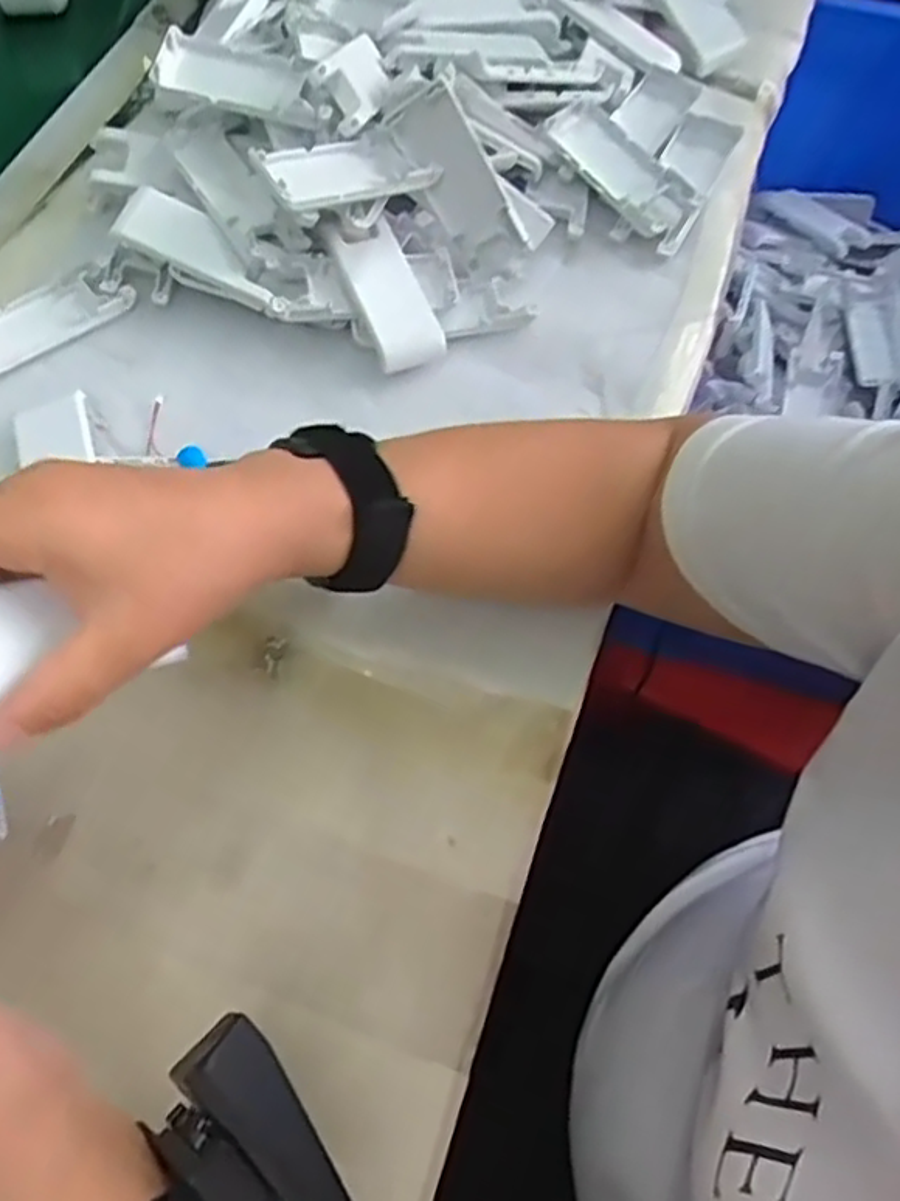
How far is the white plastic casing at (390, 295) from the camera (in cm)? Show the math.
Opposite edges: (333, 223), (408, 371)
Actual span ≈ 9.4 cm
Span in pixels = √((408 − 333)² + (371 − 223)²) = 166 px
Focal length ≈ 860 px
Depth = focal length × actual span / span in pixels = 860 × 9.4 / 166 = 48.7 cm
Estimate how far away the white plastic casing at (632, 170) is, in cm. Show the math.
Opposite edges: (551, 116), (688, 232)
Actual span ≈ 11.1 cm
Span in pixels = √((688 − 551)² + (232 − 116)²) = 180 px
Depth = focal length × actual span / span in pixels = 860 × 11.1 / 180 = 53.0 cm
